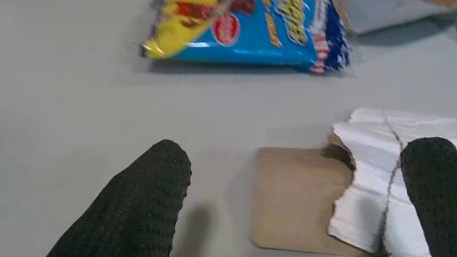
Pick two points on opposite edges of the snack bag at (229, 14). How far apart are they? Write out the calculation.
Actual size: about 13.8 cm
Endpoints: (158, 8), (342, 24)
Size in pixels = sqrt((342 - 158)^2 + (24 - 8)^2) = 185 px
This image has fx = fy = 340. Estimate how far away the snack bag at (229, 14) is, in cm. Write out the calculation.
Distance = focal length * actual size / size in pixels = 340 * 13.8 / 185 = 25.4 cm
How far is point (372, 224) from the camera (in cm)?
15.1
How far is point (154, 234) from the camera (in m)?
0.074
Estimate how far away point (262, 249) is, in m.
0.145
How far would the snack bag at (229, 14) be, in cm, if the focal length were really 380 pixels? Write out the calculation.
Distance = focal length * actual size / size in pixels = 380 * 13.8 / 185 = 28.3 cm
